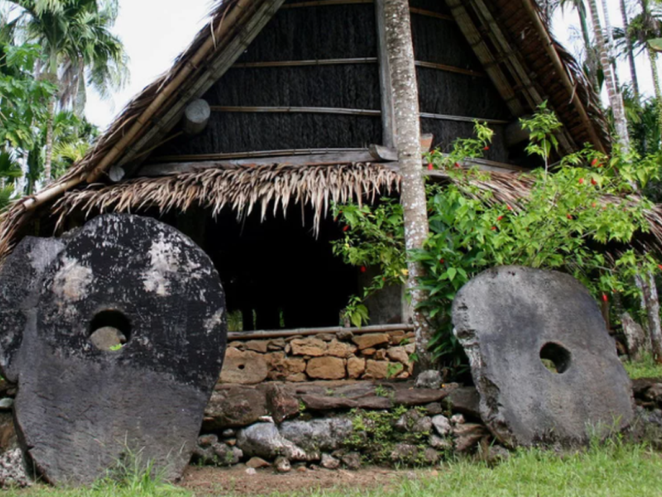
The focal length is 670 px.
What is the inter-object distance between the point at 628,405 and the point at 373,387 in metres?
1.65

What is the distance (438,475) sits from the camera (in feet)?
12.5

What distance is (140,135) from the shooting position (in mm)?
6483

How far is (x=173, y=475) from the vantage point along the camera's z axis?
3775 millimetres

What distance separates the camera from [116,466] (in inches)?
145

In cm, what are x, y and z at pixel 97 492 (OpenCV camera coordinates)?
(-119, 124, 342)

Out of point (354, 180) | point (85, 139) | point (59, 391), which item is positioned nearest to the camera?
point (59, 391)

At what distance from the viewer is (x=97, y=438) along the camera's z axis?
3.69m

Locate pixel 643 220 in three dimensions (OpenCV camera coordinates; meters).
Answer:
(2.36, -0.21, 5.05)

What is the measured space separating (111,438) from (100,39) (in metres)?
15.6

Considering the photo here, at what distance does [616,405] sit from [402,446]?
1408 mm

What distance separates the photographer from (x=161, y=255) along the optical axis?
4135 mm

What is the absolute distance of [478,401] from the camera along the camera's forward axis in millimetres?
4198

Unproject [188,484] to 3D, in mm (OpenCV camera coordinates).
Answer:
(-801, 1327, 3784)

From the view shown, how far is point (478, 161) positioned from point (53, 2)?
36.4 feet

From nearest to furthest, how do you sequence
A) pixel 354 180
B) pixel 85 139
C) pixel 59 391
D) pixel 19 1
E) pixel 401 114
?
pixel 59 391
pixel 401 114
pixel 354 180
pixel 19 1
pixel 85 139

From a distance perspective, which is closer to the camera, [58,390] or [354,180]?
[58,390]

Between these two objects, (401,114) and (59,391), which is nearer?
(59,391)

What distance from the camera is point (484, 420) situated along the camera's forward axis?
405 cm

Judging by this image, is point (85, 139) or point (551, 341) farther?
point (85, 139)

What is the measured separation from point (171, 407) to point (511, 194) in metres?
3.95

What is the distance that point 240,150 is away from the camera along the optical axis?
281 inches

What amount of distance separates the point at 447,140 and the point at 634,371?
3.56m
